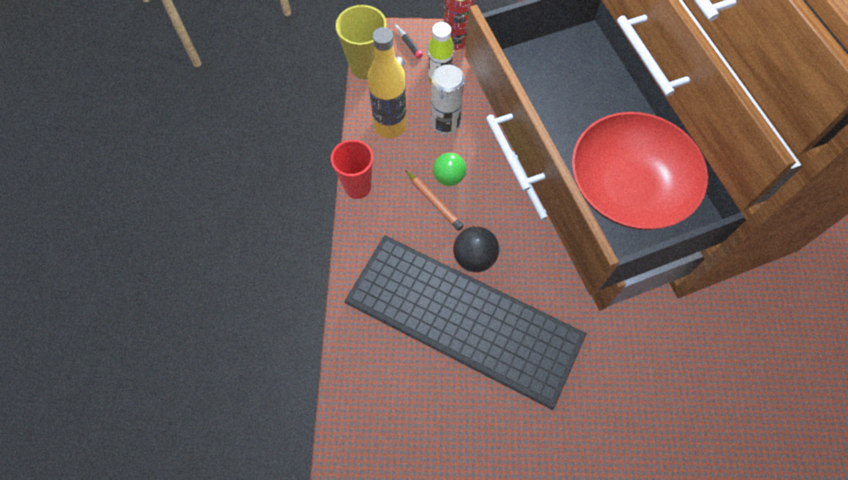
<question>Would the can at x=446, y=99 be more than 50 cm from the camera in this shot? Write 1 for yes and 0 for no.</question>
<answer>1</answer>
<question>The spot at pixel x=282, y=277 further away than the bowl at x=639, y=170? Write 1 for yes and 0 for no.</question>
<answer>1</answer>
<question>Need depth of the spot at pixel x=445, y=114 from the camera.</question>
<answer>It's roughly 109.4 cm from the lens.</answer>
